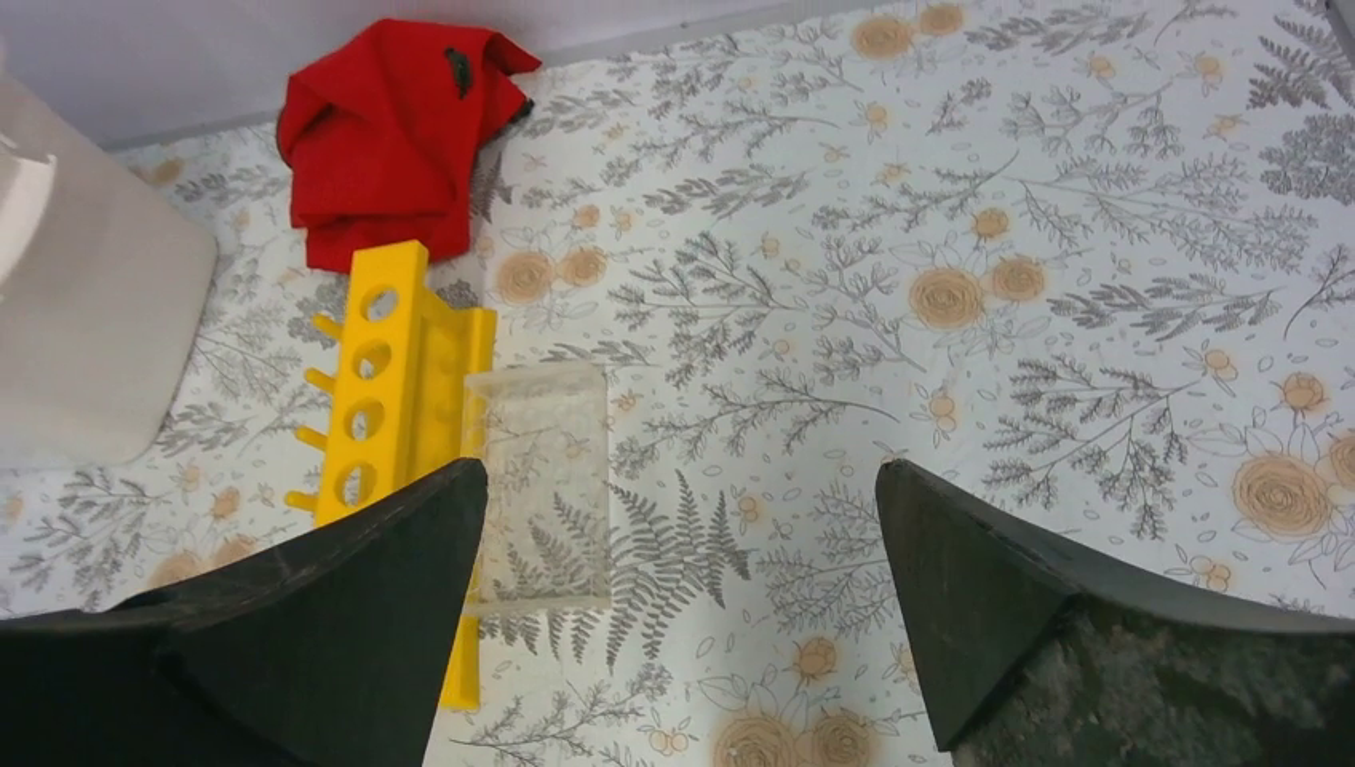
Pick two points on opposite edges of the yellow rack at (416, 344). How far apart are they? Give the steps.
Actual size ≈ 8.3 cm
Edges: (305, 375), (464, 399)
Apparent size = sqrt((464 - 305)^2 + (399 - 375)^2) = 161 px
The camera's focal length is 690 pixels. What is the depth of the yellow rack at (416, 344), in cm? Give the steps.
Distance from the camera = focal length * actual size / apparent size = 690 * 8.3 / 161 = 35.6 cm
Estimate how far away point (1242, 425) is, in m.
0.338
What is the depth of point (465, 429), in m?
0.402
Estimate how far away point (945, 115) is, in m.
0.436
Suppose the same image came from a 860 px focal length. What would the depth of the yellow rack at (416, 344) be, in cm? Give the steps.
Distance from the camera = focal length * actual size / apparent size = 860 * 8.3 / 161 = 44.3 cm
